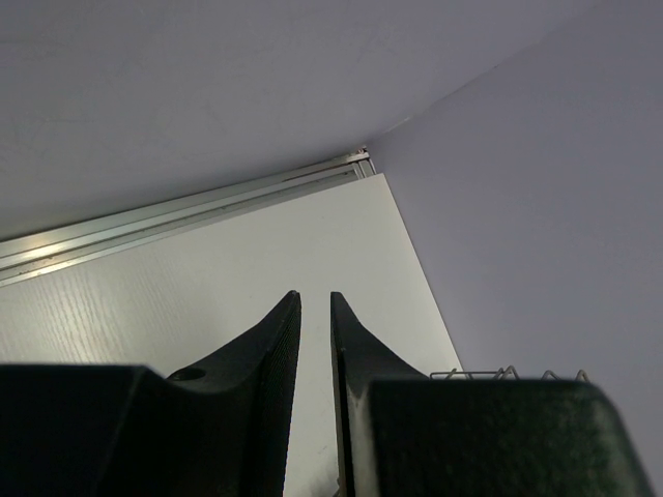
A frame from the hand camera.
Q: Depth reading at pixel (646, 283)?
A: About 48.4 cm.
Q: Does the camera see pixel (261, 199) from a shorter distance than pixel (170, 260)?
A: No.
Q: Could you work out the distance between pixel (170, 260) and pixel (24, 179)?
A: About 17.5 cm.
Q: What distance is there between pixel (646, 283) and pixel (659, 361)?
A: About 10.3 cm.
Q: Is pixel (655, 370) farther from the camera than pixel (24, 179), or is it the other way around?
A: Pixel (655, 370).
